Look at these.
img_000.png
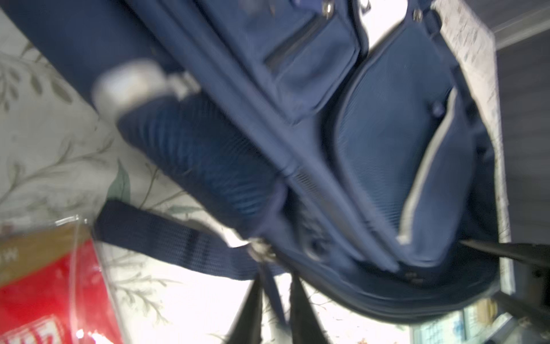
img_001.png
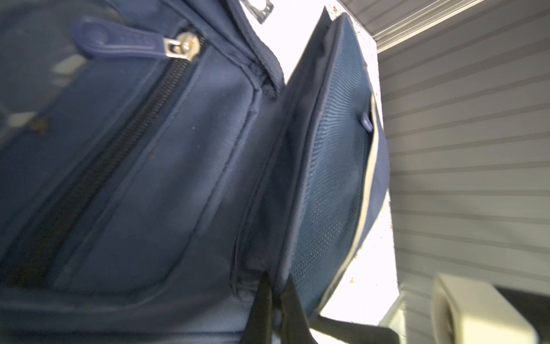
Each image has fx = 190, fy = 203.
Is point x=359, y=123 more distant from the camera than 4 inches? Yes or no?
yes
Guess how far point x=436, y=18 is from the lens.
20.5 inches
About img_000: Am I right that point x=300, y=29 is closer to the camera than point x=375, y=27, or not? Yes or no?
yes
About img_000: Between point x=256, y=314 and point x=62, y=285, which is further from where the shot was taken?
point x=62, y=285
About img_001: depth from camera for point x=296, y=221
3.7 inches
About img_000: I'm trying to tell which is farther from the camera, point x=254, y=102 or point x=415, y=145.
point x=415, y=145
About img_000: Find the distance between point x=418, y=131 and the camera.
6.7 inches
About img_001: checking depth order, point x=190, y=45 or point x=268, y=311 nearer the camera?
point x=268, y=311
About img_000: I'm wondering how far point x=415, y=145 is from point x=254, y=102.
6.0 inches
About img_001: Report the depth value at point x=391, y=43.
23.9 inches
